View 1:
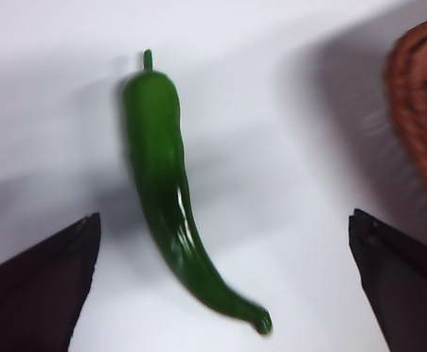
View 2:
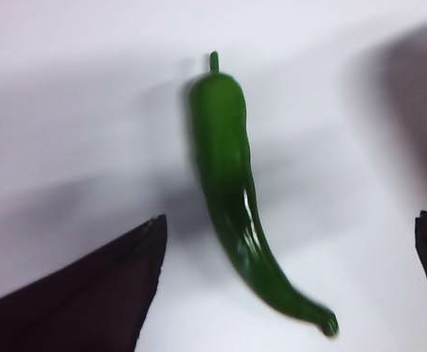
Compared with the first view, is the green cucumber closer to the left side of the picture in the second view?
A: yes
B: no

B

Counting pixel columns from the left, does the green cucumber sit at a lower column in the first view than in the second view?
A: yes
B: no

A

